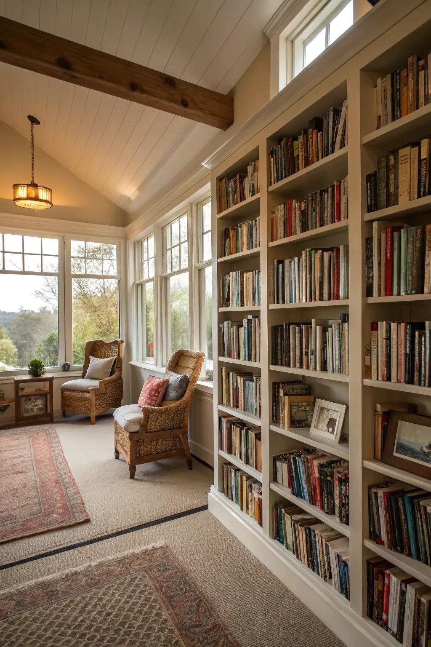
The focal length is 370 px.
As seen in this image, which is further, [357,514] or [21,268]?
[21,268]

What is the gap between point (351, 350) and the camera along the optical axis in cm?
148

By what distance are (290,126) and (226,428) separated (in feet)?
5.98

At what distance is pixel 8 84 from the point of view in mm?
4117

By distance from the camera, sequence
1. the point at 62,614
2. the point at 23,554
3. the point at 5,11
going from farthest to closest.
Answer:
the point at 5,11 → the point at 23,554 → the point at 62,614

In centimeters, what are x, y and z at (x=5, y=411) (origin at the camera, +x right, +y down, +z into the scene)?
(-277, 115, 489)

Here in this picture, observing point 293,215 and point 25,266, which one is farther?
point 25,266

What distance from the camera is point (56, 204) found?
536 centimetres

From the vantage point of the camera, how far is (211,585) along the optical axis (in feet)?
6.07

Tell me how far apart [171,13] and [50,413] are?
4.54m

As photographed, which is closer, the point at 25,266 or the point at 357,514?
the point at 357,514

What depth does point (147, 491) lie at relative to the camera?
2.88 m

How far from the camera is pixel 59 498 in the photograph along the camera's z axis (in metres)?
2.80

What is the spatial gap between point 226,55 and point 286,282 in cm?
178

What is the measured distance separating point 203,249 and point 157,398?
1514 mm

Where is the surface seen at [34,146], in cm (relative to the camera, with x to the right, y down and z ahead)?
(-254, -247, 520)

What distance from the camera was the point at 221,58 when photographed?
8.50 feet

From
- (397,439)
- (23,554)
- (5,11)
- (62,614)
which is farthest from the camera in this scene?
(5,11)

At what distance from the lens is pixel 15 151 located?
5059 millimetres

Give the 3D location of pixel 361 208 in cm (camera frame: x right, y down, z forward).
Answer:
(56, -44, 143)

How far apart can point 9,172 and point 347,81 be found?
4984 mm

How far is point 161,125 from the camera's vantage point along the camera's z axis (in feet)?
11.5

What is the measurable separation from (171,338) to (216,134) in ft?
7.54
